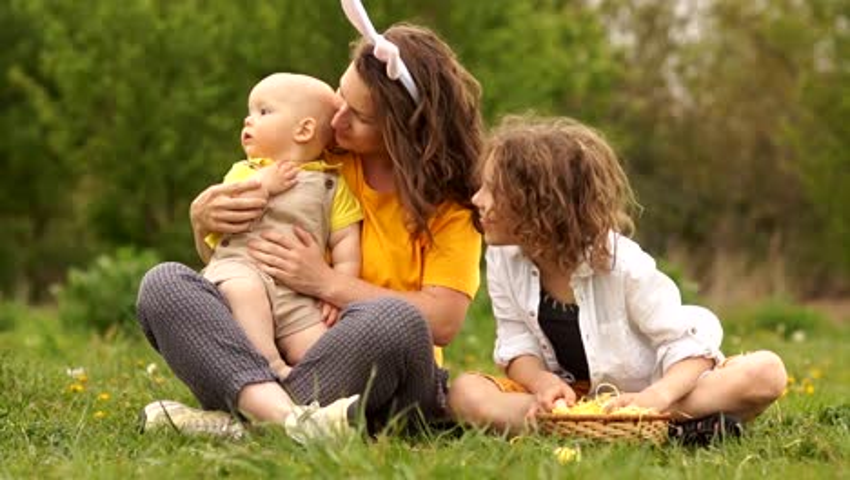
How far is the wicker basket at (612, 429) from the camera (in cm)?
369.5
